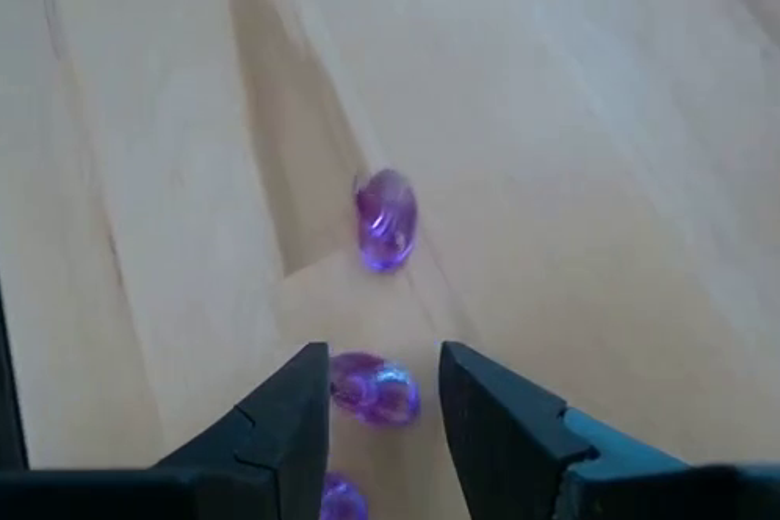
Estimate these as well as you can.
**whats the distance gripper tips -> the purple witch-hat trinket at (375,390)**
1.0 cm

